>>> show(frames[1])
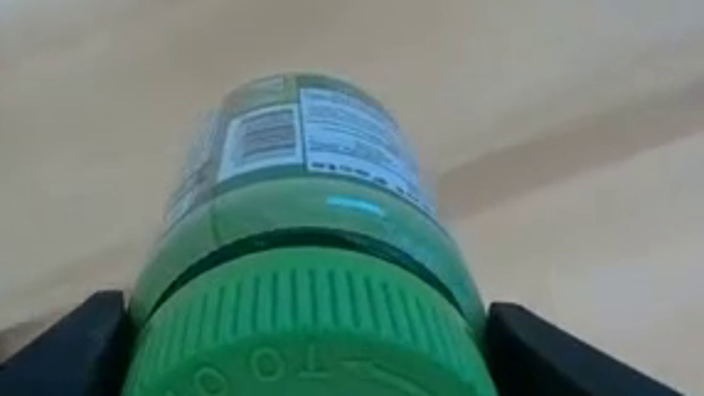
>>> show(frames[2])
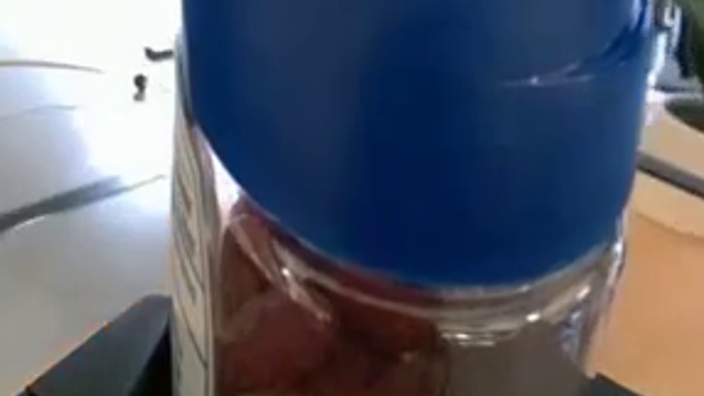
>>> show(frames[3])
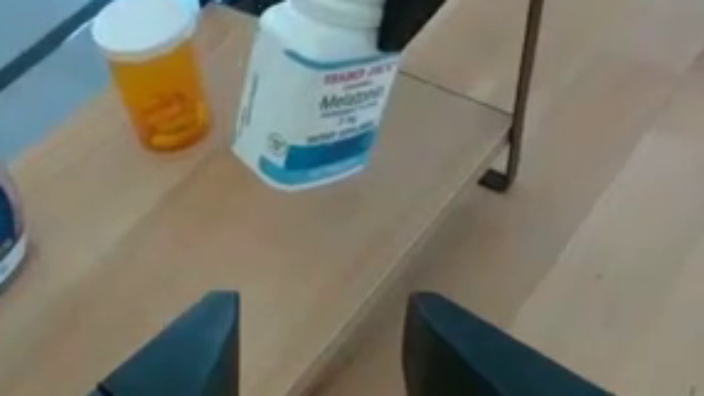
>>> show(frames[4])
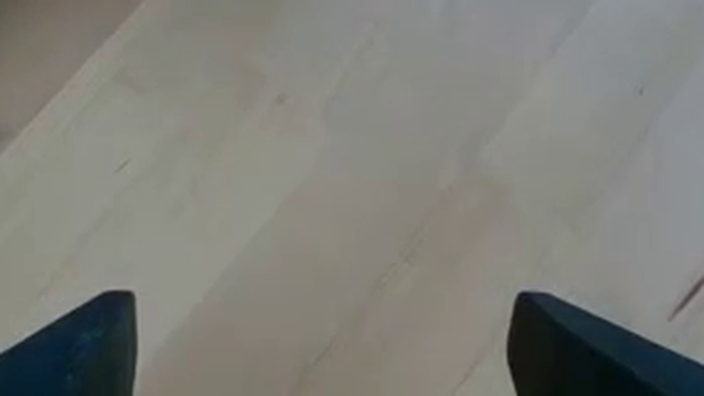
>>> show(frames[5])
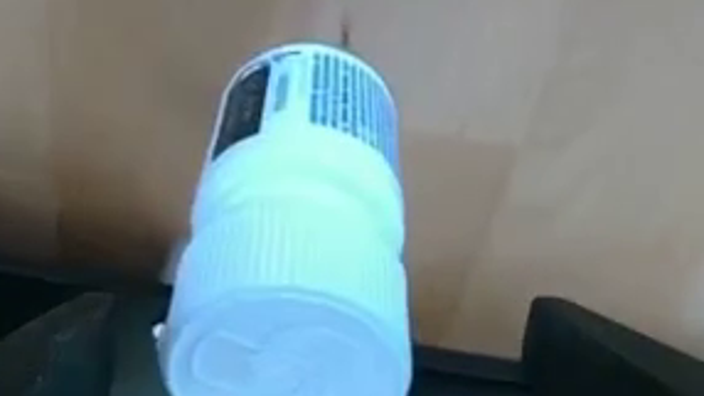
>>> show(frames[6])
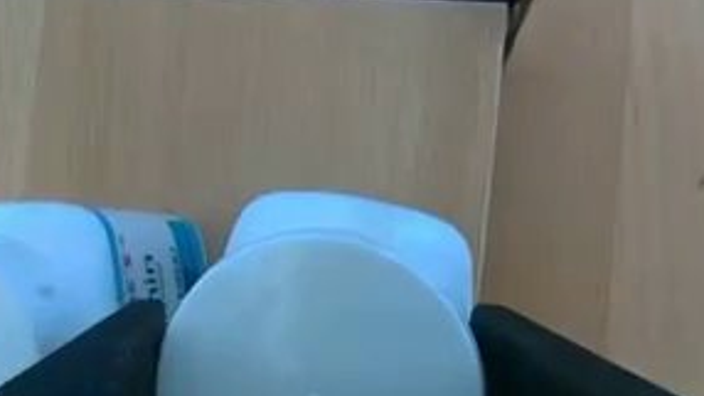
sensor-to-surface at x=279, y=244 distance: 95 mm
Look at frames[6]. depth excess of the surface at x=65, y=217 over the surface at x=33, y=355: 24 mm
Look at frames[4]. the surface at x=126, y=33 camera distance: 306 mm
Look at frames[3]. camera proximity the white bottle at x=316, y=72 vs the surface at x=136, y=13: the white bottle at x=316, y=72
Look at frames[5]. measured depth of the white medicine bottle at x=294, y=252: 94 mm
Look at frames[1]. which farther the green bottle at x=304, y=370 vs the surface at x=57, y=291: the surface at x=57, y=291
